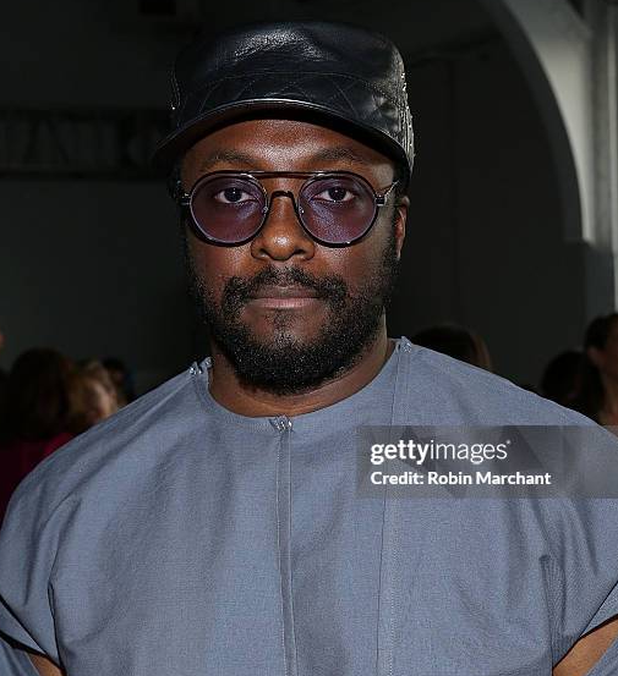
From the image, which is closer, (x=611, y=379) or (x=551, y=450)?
(x=551, y=450)

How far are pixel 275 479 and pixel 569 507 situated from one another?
0.89ft

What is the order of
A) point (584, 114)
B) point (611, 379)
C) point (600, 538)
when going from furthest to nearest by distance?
1. point (584, 114)
2. point (611, 379)
3. point (600, 538)

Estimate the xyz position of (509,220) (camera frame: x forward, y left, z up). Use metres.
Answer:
(8.39, -1.28, 0.75)

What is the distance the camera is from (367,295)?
125cm

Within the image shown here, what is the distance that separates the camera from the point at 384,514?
1201 millimetres

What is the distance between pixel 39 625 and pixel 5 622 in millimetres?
49

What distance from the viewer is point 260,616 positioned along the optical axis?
1.19m

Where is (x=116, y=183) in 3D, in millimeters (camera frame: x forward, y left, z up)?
(11720, 1708, 1371)

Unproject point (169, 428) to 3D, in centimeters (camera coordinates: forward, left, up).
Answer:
(131, 14, -9)

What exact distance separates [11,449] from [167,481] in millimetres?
2879

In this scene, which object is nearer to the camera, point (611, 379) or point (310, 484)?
point (310, 484)

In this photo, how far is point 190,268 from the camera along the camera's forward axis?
1.30 metres

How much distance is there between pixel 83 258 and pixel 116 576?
10.6m

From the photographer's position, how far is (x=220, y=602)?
119 cm

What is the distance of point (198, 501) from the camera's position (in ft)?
4.10

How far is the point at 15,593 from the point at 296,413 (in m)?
0.32

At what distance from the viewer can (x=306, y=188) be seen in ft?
4.02

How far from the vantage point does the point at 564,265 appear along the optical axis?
7.74m

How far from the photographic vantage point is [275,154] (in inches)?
48.7

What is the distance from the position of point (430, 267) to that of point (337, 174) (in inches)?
317

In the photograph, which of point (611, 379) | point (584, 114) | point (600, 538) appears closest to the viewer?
point (600, 538)
